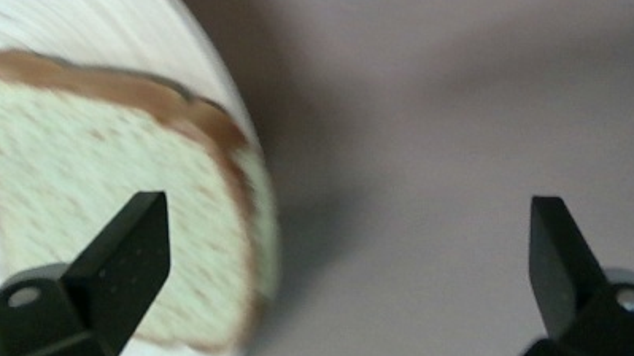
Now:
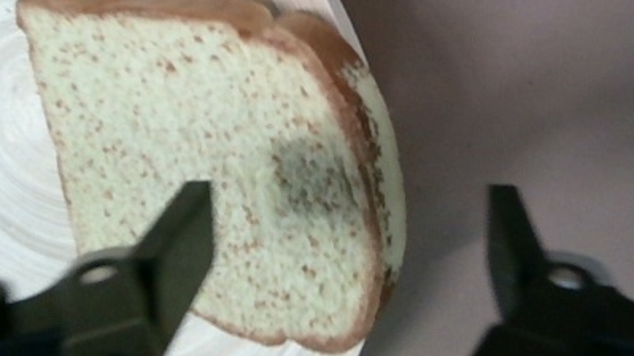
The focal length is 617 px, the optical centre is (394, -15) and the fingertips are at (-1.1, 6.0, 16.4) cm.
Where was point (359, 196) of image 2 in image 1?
[241, 244]
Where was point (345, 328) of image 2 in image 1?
[226, 336]
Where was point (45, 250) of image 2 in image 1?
out of view
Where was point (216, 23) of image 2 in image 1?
[138, 109]
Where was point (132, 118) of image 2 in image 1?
[63, 169]
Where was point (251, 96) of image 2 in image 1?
[163, 166]
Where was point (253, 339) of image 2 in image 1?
[153, 341]
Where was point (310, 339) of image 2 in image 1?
[198, 343]
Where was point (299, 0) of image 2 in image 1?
[205, 91]
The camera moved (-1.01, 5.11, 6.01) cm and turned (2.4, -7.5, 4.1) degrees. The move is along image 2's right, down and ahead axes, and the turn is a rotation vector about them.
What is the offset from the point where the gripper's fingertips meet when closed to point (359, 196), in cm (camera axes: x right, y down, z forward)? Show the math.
Same point in image 1: (241, 244)
Lens distortion: small
Without the rotation = (241, 244) rotated by (-2.4, 7.5, -4.1) degrees = (342, 276)
Disparity in y = 276 − 196 = 80 px
Pixels from centre = 276 − (-15) = 291 px
Depth = (focal length × move down − pixels from centre × move ahead) ÷ disparity = (617 × 5.11 − 291 × 6.01) ÷ 80 = (3152.87 − 1748.91) ÷ 80 = 1403.96 ÷ 80 = 17.5 cm
Right of the camera = (x − centre x) × depth ÷ focal length = (359 − 394) × 17.5 ÷ 617 = -1.0 cm
Down from the camera = (y − centre y) × depth ÷ focal length = (196 − (-15)) × 17.5 ÷ 617 = 6.0 cm
Offset = (right, down, depth) − fingertips = (-1.0, 6.0, 17.5) − (-1.1, 6.0, 16.4) = (0.1, 0.0, 1.1) cm
If I closed now, would that point be between the fingertips? maybe
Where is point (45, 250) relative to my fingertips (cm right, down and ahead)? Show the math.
Same point in image 1: out of view, so can't triangulate
Depth by eye ≈ 26.5 cm
Right of the camera ≈ -15.2 cm
Down from the camera ≈ 11.5 cm
Offset = (right, down, depth) − fingertips = (-15.2, 11.5, 26.5) − (-1.1, 6.0, 16.4) = (-14.1, 5.5, 10.1) cm
If I closed now, would that point be between the fingertips? no
